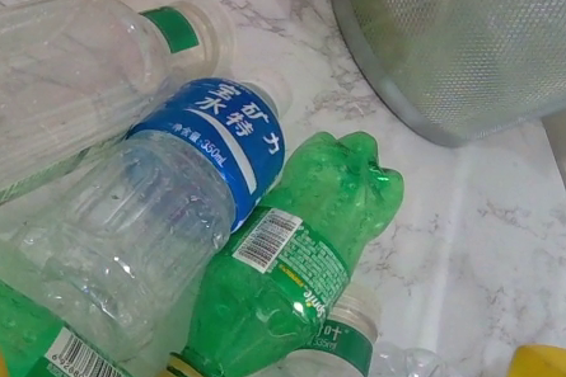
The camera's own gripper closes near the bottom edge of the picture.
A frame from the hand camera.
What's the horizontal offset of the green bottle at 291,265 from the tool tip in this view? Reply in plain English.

Around 1.5 cm right.

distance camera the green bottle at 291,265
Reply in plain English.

The depth is 21.2 cm.

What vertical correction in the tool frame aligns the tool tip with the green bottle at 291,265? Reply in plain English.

It's 5.1 cm down in the gripper's frame.

